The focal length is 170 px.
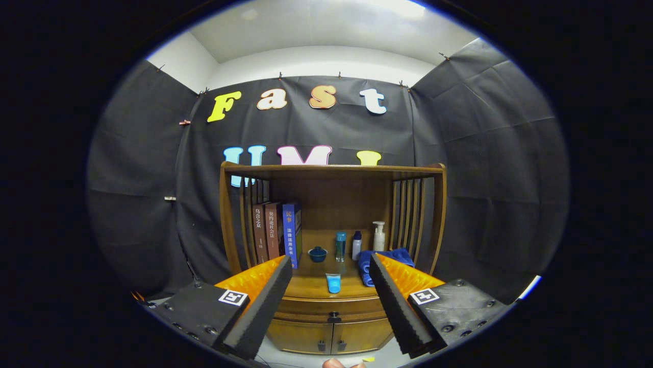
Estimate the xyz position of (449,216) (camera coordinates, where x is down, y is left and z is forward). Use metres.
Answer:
(0.178, -0.718, 0.814)

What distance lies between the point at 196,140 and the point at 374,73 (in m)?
1.654

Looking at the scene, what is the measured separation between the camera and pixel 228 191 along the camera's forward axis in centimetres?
35.9

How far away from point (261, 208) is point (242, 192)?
0.086m

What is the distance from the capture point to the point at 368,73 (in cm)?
110.4

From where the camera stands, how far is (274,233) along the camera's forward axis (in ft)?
1.683

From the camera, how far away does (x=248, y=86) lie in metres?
1.005

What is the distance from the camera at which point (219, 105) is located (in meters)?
0.979

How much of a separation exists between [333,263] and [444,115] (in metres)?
1.194

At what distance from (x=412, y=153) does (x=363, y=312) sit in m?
1.103

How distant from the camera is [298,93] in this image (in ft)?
3.368

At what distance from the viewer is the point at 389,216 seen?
70.3cm

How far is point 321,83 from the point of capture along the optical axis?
1.045 m

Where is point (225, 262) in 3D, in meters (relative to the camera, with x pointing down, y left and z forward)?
(0.612, 0.782, 0.958)

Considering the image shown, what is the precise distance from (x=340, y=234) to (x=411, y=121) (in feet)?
3.543

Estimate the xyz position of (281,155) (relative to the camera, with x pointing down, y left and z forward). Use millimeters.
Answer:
(-255, 308, 994)

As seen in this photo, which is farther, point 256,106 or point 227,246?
point 256,106

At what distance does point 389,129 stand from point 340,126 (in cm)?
34.9

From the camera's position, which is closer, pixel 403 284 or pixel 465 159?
pixel 403 284

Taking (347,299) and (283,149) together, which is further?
(283,149)

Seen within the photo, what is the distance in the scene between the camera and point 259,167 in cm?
34.9

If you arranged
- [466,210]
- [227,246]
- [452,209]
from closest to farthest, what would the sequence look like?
[227,246] < [466,210] < [452,209]

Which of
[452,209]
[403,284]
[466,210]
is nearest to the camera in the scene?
[403,284]
